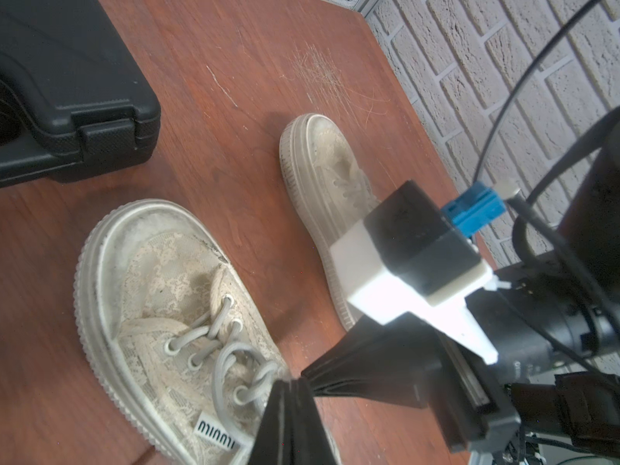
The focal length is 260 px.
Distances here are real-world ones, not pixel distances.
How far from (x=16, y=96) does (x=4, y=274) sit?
9.5cm

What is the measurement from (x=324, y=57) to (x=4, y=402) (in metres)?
0.527

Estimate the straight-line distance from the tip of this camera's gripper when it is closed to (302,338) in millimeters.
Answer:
160

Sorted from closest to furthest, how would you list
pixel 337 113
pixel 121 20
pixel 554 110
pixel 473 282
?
1. pixel 473 282
2. pixel 121 20
3. pixel 337 113
4. pixel 554 110

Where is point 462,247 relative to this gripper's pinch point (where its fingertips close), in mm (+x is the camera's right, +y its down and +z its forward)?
(62, -48, 5)

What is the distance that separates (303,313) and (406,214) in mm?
178

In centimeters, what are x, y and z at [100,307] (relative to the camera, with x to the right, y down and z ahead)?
(-11.2, 3.8, 13.1)

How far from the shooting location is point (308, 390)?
3.34 inches

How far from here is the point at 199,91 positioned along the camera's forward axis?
271mm

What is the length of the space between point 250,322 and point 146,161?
0.148 meters

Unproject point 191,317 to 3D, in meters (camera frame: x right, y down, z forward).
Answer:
(-0.073, 0.049, 0.154)

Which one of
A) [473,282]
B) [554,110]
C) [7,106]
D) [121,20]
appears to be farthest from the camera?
[554,110]

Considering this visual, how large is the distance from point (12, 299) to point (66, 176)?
0.075m

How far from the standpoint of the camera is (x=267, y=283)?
0.245 m

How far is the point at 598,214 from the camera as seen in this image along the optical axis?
134mm

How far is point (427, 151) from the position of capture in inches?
23.38

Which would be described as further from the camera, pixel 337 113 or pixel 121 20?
pixel 337 113

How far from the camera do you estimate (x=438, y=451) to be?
0.312 m

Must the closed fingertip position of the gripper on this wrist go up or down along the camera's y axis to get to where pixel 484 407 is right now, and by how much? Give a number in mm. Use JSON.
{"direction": "down", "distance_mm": 27}

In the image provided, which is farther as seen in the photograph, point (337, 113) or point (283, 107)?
point (337, 113)

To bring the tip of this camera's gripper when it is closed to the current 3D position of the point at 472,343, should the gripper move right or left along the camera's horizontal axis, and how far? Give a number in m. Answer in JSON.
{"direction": "right", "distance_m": 0.085}

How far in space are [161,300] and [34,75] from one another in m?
0.130

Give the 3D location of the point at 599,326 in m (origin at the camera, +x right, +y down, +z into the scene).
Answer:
(0.154, 0.047, 0.149)

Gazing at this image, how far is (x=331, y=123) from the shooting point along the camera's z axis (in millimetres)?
306

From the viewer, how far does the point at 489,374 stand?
0.442ft

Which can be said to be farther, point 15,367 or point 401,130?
point 401,130

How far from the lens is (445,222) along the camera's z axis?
0.097m
